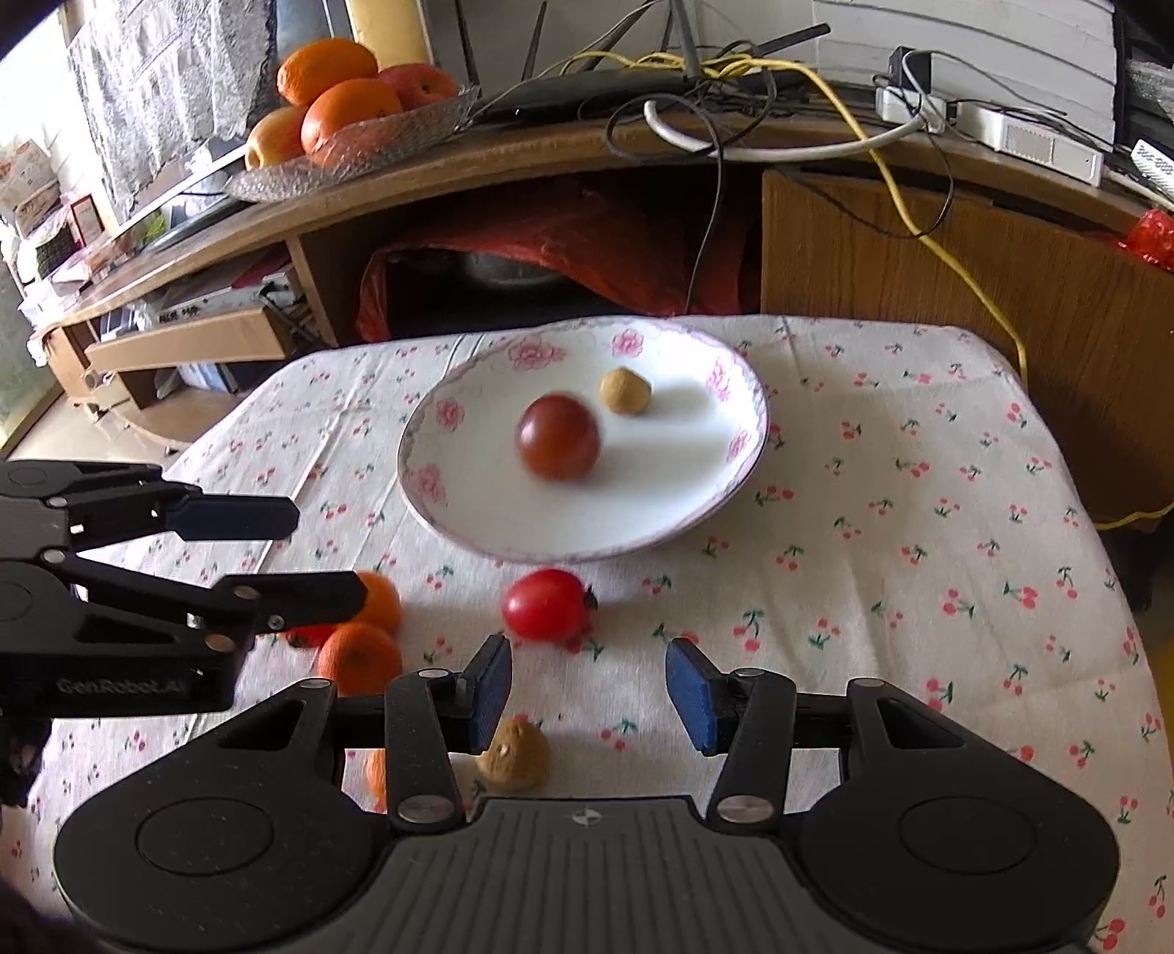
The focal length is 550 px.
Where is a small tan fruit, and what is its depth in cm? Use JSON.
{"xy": [624, 391], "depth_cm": 27.5}
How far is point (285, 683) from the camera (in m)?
0.207
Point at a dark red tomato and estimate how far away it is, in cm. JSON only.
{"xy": [558, 437], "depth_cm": 23.5}
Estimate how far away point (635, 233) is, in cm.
41.1
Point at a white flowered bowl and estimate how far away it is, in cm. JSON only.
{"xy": [661, 500], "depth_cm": 23.8}
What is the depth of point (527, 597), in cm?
19.9
